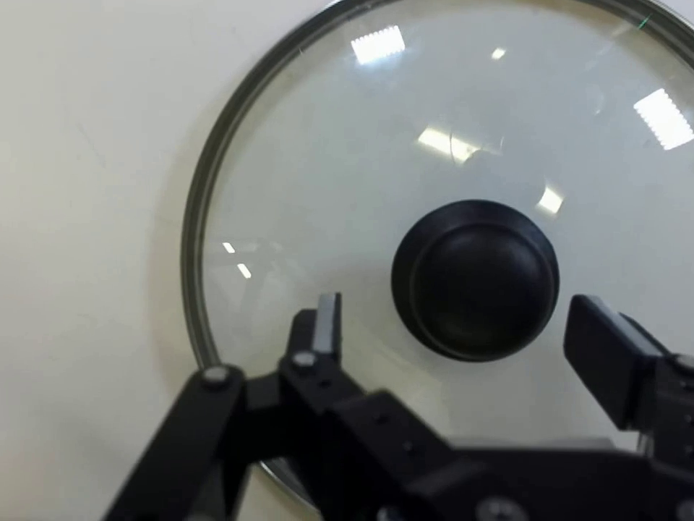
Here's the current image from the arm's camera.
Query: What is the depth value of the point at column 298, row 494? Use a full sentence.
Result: The range from the camera to the point at column 298, row 494 is 0.242 meters.
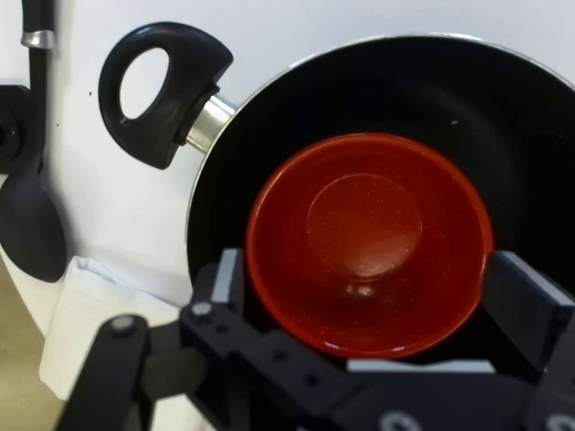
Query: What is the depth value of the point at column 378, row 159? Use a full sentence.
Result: The range from the camera to the point at column 378, row 159 is 0.295 meters.
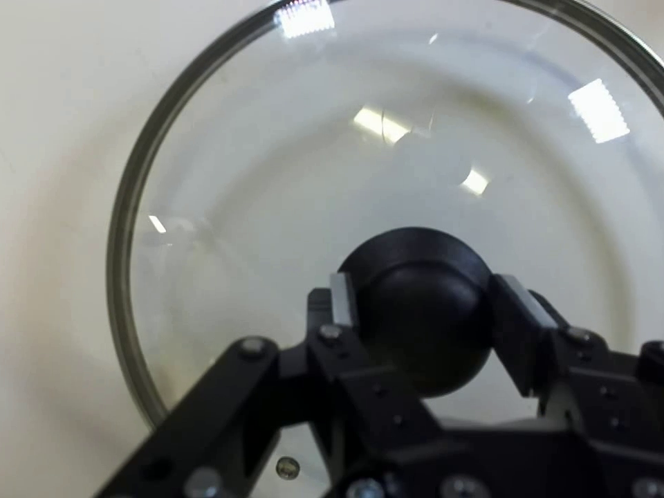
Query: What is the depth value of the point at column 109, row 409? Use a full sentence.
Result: The range from the camera to the point at column 109, row 409 is 0.252 meters.
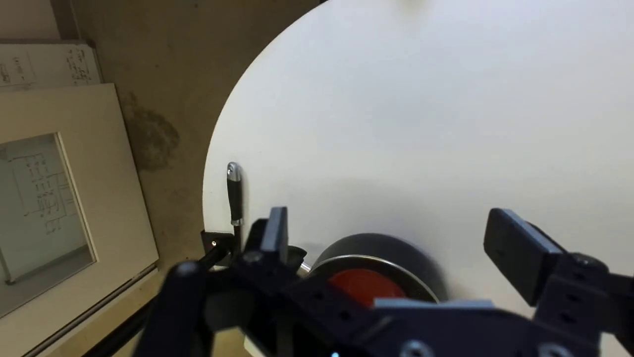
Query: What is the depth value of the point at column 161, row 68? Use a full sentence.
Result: The range from the camera to the point at column 161, row 68 is 1.582 meters.
